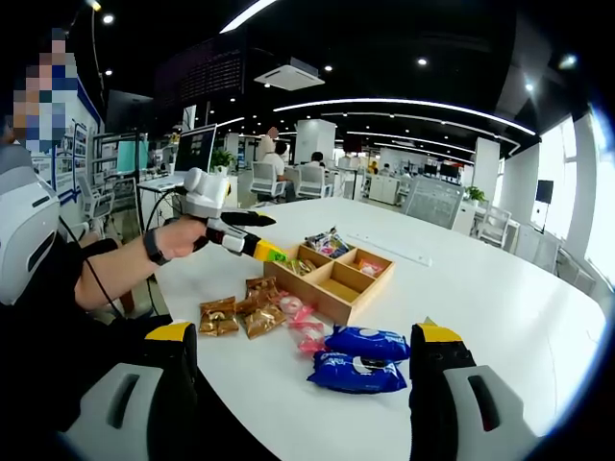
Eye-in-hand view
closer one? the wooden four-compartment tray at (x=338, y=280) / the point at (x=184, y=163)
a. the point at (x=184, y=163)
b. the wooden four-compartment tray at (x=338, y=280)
b. the wooden four-compartment tray at (x=338, y=280)
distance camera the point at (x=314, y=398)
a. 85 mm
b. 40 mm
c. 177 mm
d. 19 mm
c. 177 mm
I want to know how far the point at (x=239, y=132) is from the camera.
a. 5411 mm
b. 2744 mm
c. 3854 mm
a. 5411 mm
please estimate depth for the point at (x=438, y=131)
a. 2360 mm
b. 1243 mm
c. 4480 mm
c. 4480 mm
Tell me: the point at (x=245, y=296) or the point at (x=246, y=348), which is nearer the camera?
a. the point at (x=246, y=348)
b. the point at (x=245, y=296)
a. the point at (x=246, y=348)
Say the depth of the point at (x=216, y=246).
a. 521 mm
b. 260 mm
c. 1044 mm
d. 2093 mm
a. 521 mm
